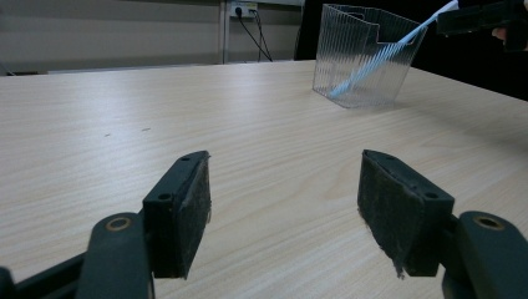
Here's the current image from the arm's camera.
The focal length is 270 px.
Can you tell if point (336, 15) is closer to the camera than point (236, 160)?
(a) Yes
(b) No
(b) No
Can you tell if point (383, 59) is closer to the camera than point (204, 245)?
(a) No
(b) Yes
(a) No
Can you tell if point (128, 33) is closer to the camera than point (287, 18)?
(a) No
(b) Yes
(b) Yes
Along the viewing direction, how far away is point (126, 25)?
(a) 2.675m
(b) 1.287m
(b) 1.287m
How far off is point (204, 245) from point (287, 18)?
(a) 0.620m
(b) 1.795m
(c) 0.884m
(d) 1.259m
(b) 1.795m
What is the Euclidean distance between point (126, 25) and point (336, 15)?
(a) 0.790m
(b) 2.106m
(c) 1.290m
(c) 1.290m
